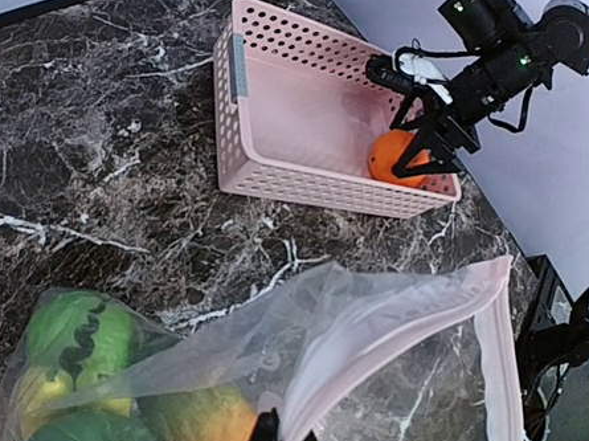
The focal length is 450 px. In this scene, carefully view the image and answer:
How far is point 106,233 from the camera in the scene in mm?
363

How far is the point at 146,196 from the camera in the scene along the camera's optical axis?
396mm

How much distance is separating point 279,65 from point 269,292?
0.945 ft

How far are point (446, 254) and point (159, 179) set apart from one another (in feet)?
1.299

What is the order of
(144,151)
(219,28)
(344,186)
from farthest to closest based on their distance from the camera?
(219,28) > (344,186) > (144,151)

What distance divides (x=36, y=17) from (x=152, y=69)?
0.143 meters

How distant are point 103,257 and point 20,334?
9.6 cm

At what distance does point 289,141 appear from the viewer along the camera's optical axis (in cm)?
51.2

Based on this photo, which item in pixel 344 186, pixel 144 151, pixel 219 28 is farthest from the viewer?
pixel 219 28

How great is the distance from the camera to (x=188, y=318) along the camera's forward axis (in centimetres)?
37.7

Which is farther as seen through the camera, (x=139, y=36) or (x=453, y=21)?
(x=139, y=36)

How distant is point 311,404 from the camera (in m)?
0.089

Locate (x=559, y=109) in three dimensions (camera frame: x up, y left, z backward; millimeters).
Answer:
(171, -430, -634)

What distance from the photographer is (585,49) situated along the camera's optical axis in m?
0.353

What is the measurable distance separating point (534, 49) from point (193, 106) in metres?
0.355

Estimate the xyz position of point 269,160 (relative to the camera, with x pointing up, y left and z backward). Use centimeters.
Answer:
(5.1, 2.2, -38.9)

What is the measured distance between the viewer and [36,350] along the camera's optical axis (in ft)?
0.834

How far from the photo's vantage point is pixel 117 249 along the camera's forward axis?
1.191 feet

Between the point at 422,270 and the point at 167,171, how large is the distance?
336 mm

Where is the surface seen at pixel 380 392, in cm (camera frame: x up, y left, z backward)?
(-18.7, -9.4, -46.5)

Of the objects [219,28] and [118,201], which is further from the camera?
[219,28]

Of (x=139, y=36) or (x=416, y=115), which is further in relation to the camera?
(x=416, y=115)

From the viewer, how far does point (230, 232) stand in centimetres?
43.1
